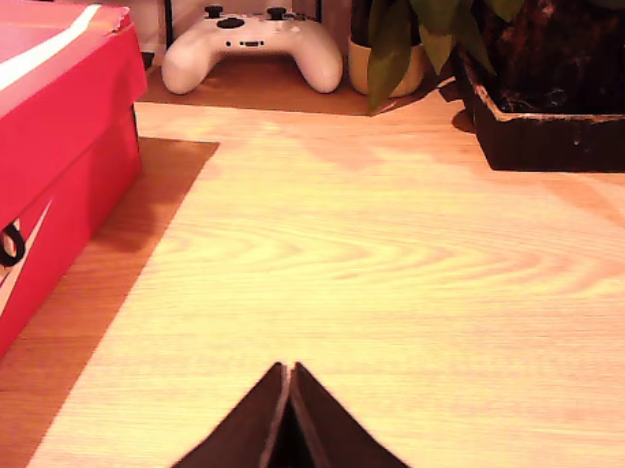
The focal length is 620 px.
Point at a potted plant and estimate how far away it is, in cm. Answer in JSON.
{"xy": [560, 90], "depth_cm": 46.0}
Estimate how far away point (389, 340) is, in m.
0.302
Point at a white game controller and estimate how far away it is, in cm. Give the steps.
Position in the image: (277, 32)
Edges: (168, 50), (337, 48)
Span in the image = sqrt((337 - 168)^2 + (50 - 48)^2) = 169 px
Physical span ≈ 14.7 cm
Depth = focal length * physical span / span in the image = 620 * 14.7 / 169 = 53.9 cm
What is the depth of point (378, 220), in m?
0.383
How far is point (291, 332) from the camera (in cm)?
30.9
